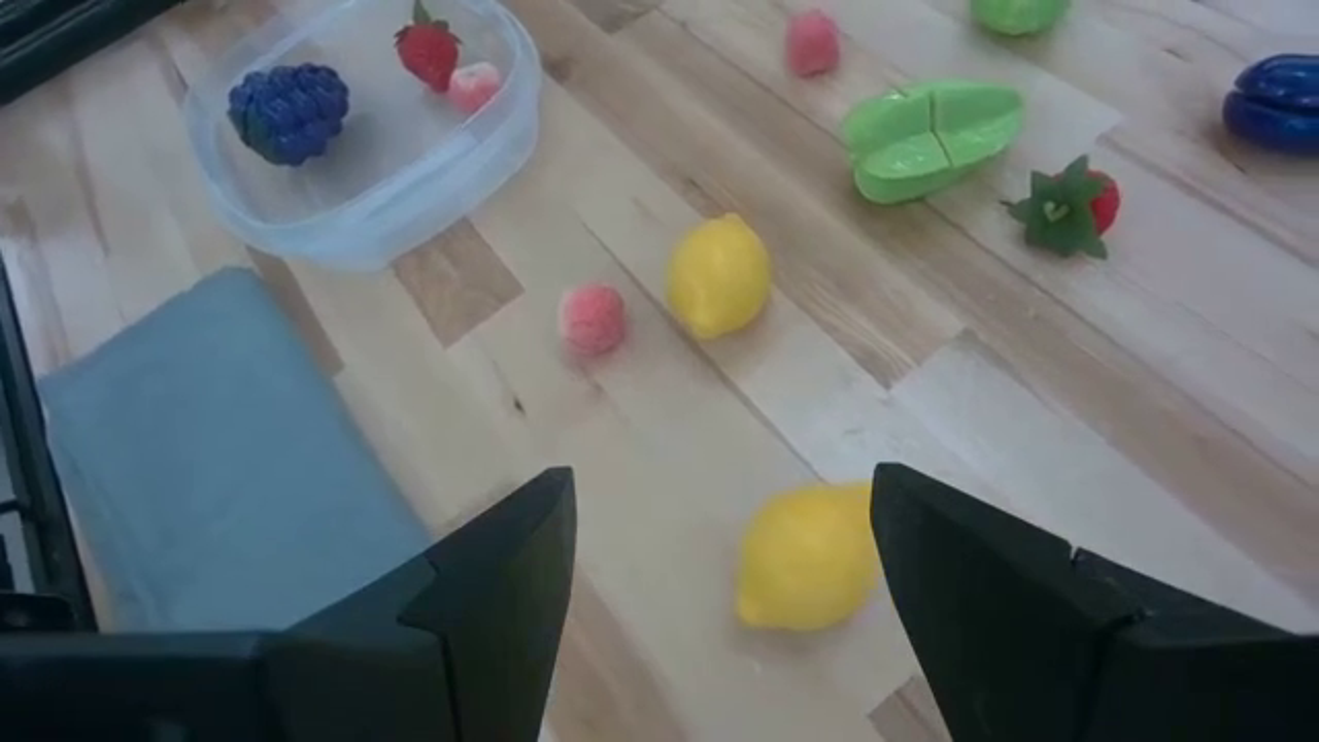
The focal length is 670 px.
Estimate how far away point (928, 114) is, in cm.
27.6
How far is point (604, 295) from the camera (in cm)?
28.4
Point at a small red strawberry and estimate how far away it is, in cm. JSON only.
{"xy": [427, 52], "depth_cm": 36.4}
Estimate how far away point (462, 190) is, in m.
0.331
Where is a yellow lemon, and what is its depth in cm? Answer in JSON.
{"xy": [720, 273], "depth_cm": 26.1}
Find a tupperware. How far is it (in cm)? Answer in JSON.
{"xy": [464, 153], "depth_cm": 31.7}
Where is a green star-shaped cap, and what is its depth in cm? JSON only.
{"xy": [1070, 207], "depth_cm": 25.7}
